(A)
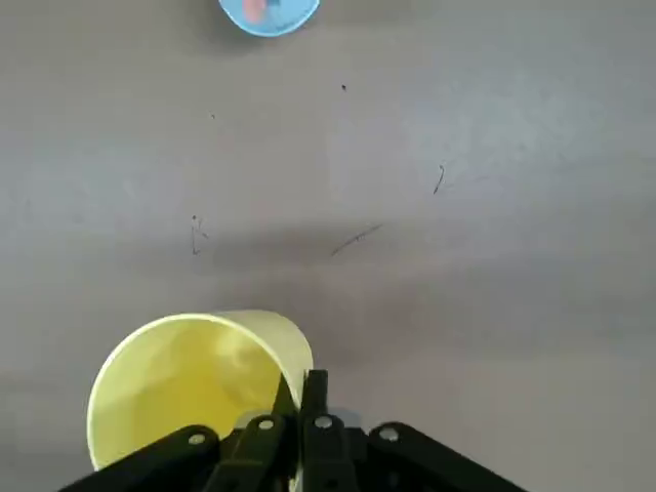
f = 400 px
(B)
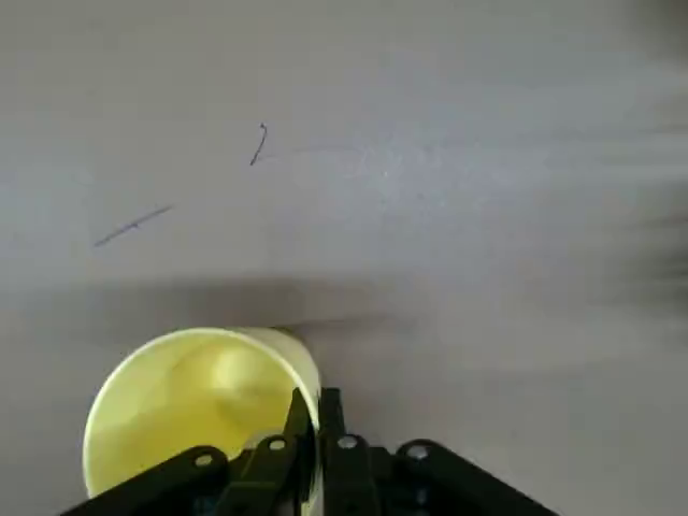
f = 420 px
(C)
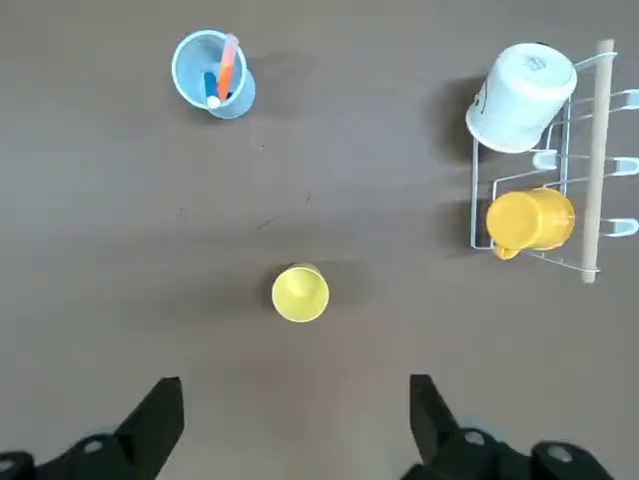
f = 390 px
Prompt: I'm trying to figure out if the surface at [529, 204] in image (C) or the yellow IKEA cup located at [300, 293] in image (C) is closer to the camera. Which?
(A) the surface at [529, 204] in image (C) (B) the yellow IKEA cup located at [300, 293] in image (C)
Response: (A)

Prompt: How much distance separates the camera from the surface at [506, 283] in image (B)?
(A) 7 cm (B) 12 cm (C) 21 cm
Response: (C)

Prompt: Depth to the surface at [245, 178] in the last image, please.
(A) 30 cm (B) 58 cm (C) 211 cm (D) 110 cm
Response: (B)

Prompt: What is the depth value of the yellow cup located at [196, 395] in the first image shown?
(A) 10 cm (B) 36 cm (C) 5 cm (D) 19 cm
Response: (D)

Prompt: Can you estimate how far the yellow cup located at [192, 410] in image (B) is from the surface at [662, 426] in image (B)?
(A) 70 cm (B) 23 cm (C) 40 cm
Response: (B)

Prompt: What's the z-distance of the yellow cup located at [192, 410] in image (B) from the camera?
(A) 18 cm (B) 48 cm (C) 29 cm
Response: (A)

